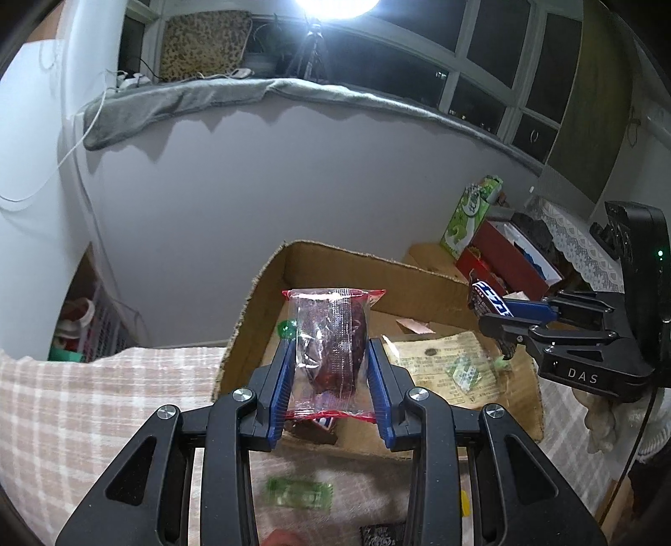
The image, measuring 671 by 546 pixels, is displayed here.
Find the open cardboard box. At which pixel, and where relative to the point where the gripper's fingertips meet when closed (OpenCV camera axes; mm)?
(378, 269), offset (46, -44, 117)

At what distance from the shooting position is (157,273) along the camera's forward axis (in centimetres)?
57.9

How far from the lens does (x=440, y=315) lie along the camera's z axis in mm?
268

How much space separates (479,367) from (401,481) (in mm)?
122

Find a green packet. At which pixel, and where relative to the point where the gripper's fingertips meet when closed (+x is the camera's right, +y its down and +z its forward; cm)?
[300,496], offset (-2.2, 12.1, 0.6)

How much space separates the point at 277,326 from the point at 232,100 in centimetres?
42.8

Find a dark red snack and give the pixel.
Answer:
(331, 349)

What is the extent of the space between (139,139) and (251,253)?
40.6 centimetres

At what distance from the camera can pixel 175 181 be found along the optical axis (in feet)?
1.468

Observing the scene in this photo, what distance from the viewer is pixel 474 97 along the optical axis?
1205 millimetres

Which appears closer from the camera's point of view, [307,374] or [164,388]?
[307,374]

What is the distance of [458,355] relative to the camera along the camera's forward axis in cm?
20.6

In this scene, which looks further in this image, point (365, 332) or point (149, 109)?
point (149, 109)

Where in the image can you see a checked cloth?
(105, 399)

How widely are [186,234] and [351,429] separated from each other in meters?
0.557

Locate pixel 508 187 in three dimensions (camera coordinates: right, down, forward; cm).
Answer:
(70.6, -36.5, 79.9)

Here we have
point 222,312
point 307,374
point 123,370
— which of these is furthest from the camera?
point 222,312

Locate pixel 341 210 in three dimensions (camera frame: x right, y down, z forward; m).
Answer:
(0.026, -0.178, 0.650)

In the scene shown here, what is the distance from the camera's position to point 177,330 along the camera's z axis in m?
0.748

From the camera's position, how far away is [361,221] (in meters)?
0.701

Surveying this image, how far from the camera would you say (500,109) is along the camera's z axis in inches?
51.54
